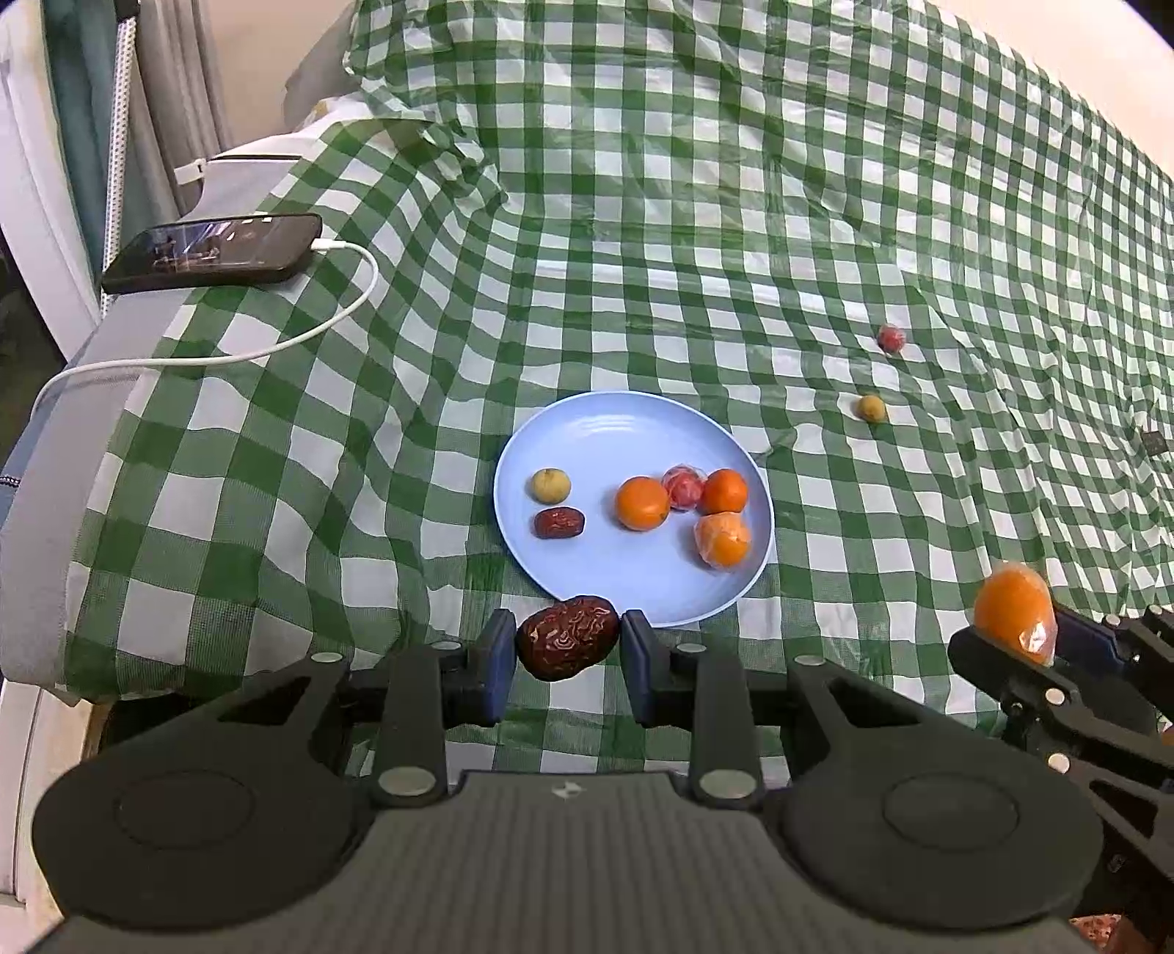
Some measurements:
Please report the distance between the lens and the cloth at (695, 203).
I'd estimate 58.8cm.

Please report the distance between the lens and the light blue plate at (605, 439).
I'd estimate 42.4cm.

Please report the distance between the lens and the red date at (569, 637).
I'd estimate 13.9cm.

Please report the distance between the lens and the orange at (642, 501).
I'd estimate 36.5cm.

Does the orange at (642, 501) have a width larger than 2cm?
Yep

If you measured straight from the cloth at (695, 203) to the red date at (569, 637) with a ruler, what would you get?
They're about 61.1cm apart.

